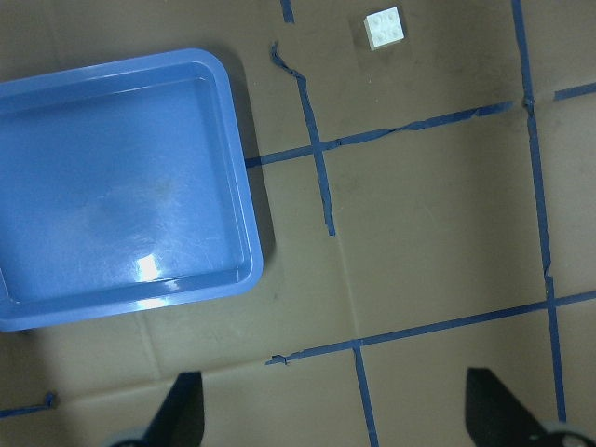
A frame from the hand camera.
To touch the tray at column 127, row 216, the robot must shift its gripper 210 mm left, 28 mm up and 339 mm forward.
